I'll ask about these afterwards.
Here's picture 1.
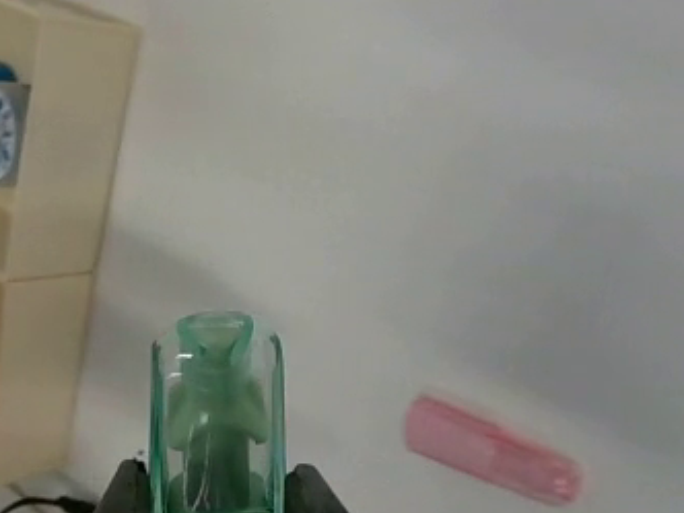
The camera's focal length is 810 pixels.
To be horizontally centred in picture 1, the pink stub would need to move left.
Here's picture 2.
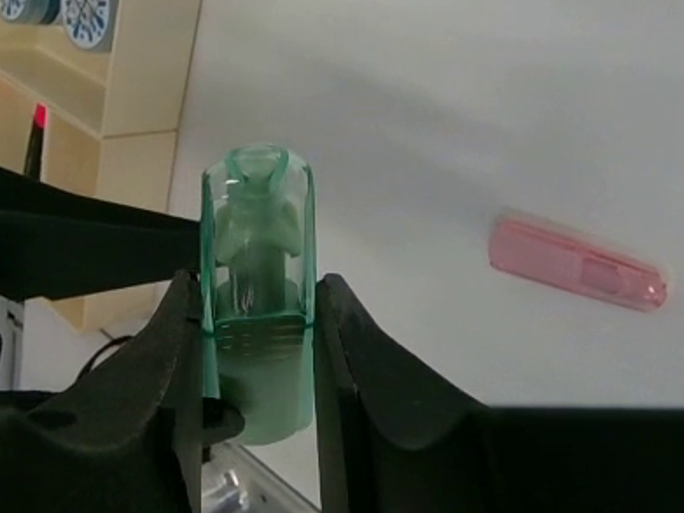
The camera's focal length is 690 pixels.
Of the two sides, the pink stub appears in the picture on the right.
